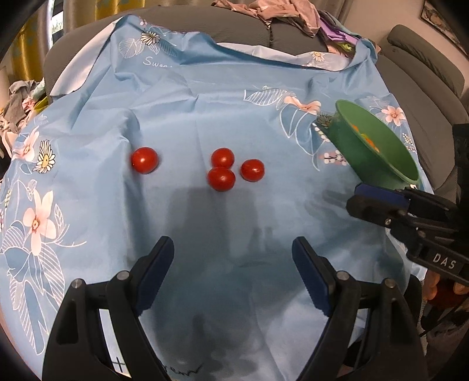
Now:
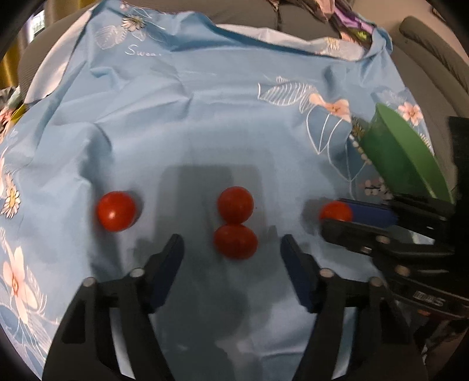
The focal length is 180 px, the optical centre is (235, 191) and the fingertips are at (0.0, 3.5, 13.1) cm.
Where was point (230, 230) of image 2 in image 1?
[218, 170]
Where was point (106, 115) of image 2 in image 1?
[136, 105]
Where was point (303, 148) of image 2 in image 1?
[277, 134]
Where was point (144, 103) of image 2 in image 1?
[163, 100]
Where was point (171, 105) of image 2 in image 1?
[183, 102]
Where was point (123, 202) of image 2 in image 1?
[150, 154]
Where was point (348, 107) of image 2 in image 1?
[319, 107]
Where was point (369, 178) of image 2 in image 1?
[327, 152]
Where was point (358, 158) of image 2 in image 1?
[318, 138]
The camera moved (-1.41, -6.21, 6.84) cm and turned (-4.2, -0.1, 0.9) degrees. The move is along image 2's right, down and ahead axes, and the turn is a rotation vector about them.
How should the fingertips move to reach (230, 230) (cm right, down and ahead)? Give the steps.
In image 1: (218, 170)
Lens distortion: small
With the camera's turn undone = (218, 170) rotated by (4.2, 0.1, -0.9) degrees = (218, 157)
Disparity in y = 157 − 230 = -73 px
Pixels from centre = 157 − 191 = -34 px
Depth = (focal length × move down − pixels from centre × move ahead) / disparity = (180 × (-6.21) − (-34) × 6.84) / (-73) = (-1117.8 − (-232.56)) / (-73) = -885.24 / (-73) = 12.1 cm
Right of the camera = (x − centre x) × depth / focal length = (230 − 235) × 12.1 / 180 = -0.3 cm
Down from the camera = (y − centre y) × depth / focal length = (230 − 191) × 12.1 / 180 = 2.6 cm
From the fingertips = (right, down, depth) − fingertips = (-0.3, 2.6, 12.1) − (0.0, 3.5, 13.1) = (-0.3, -0.9, -1.0) cm
Is that point where the fingertips would close? maybe
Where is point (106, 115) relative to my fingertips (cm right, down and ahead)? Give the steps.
In image 1: (136, 105)
Lens distortion: too large to triangulate
Estimated depth ≈ 13.7 cm
Right of the camera ≈ -13.2 cm
Down from the camera ≈ -7.8 cm
From the fingertips = (right, down, depth) − fingertips = (-13.2, -7.8, 13.7) − (0.0, 3.5, 13.1) = (-13.2, -11.3, 0.6) cm
Is that point where the fingertips would close? no
